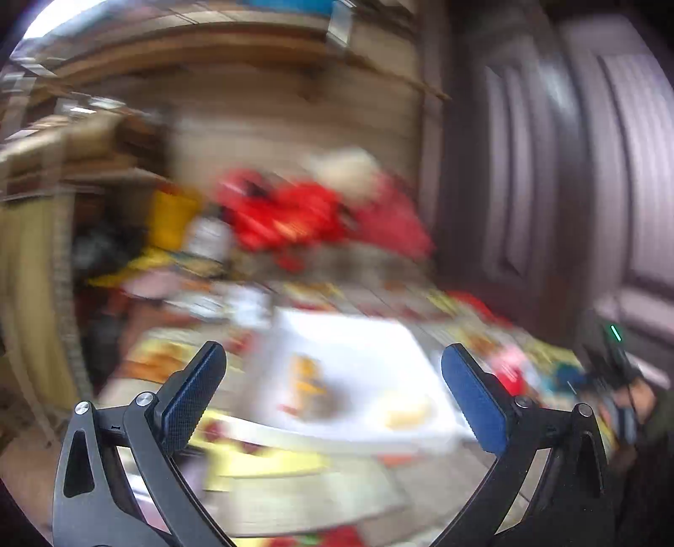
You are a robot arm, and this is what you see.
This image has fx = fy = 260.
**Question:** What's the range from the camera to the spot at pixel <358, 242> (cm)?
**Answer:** approximately 104.6 cm

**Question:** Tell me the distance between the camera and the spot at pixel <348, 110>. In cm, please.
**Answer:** approximately 116.0 cm

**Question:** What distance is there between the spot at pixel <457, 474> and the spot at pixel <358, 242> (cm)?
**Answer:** approximately 92.6 cm

